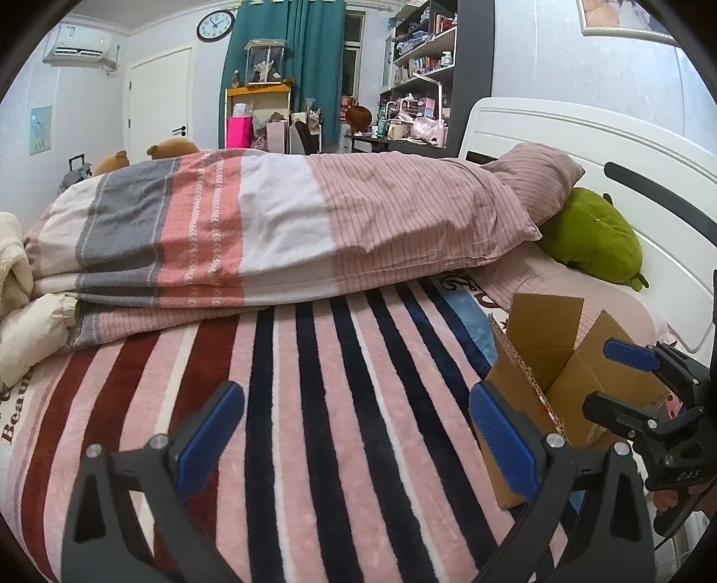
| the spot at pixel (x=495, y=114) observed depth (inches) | 38.1 |
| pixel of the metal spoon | No metal spoon visible |
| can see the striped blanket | Yes |
